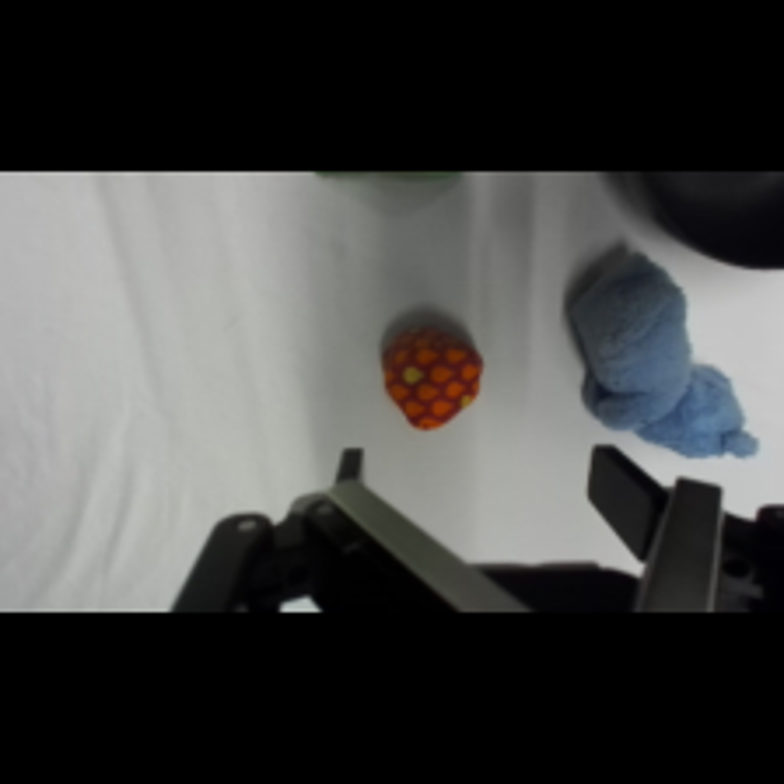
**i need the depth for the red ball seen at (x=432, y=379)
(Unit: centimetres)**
around 28cm

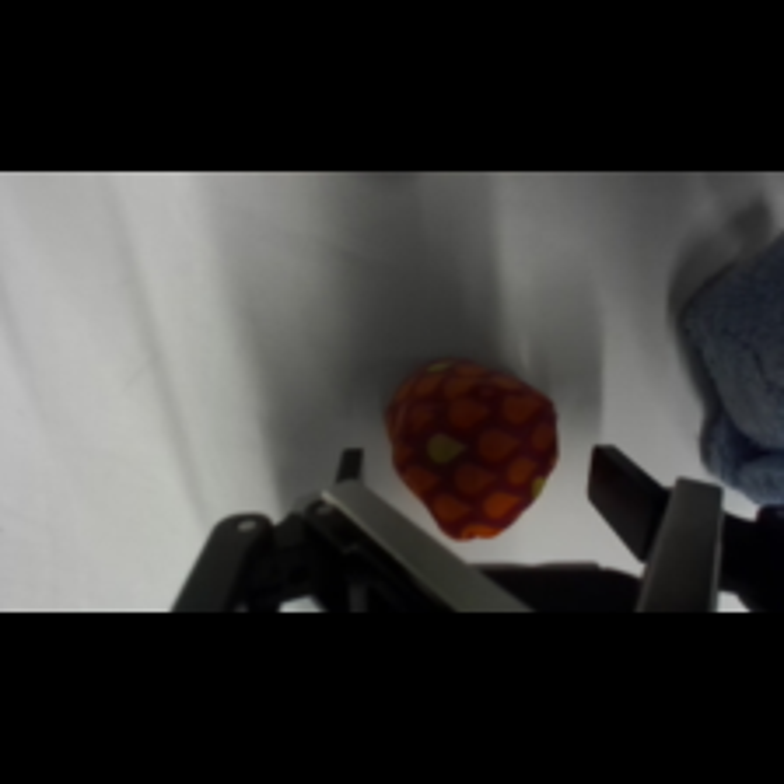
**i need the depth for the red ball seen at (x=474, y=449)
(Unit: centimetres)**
around 16cm

